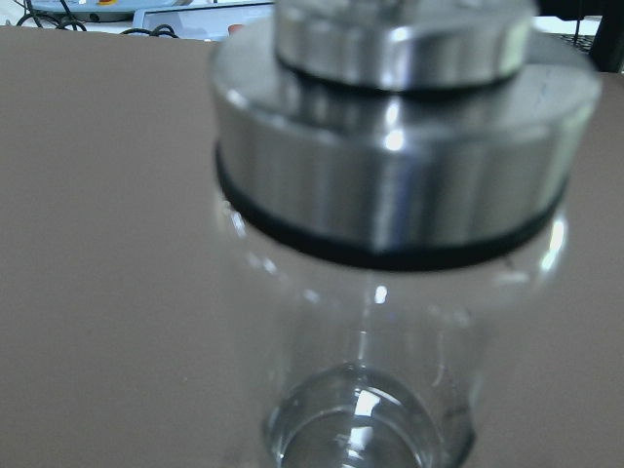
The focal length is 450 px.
Would pixel x=260, y=324 be more than 0.55 meters from the camera in this shot? Reply YES or NO.
NO
How far off is the metal collar at x=390, y=186 from whoever took this picture? Tell me briefly.
The depth is 0.262 meters.
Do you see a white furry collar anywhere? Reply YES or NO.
NO
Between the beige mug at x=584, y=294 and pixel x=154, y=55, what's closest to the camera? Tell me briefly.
I don't see a beige mug.
Please estimate how far pixel x=93, y=22 lies from pixel x=597, y=434. Tell me briefly.
It's about 1.001 meters.
